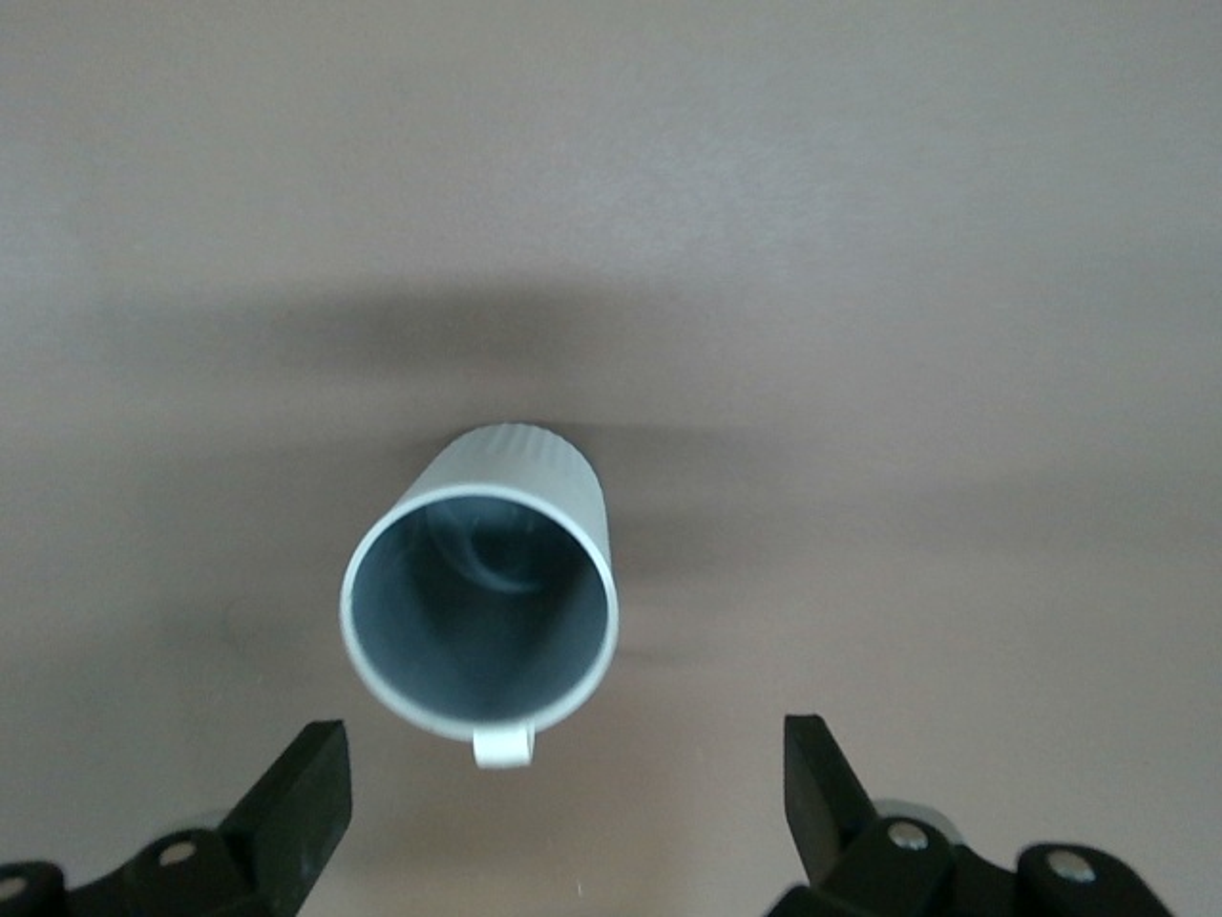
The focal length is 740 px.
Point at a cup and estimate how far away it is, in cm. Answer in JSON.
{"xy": [478, 597], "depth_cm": 31.3}
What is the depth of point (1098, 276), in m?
0.289
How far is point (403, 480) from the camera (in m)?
0.310
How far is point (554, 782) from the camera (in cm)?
35.2
